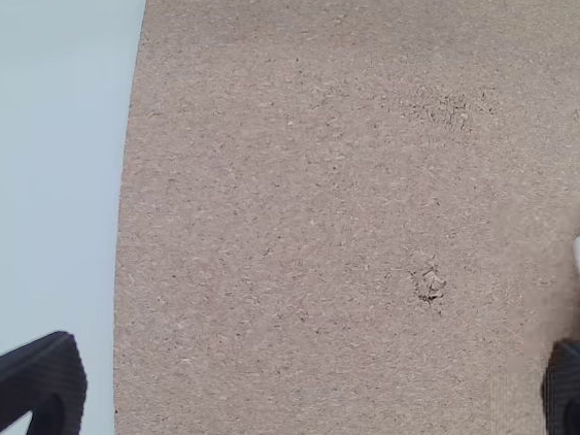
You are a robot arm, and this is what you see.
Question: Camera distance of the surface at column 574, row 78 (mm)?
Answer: 223 mm

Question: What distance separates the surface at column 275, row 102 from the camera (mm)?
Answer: 217 mm

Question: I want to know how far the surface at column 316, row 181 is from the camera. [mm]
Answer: 213 mm

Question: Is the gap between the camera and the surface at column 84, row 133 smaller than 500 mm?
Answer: Yes

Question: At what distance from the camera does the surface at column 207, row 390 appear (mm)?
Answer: 202 mm

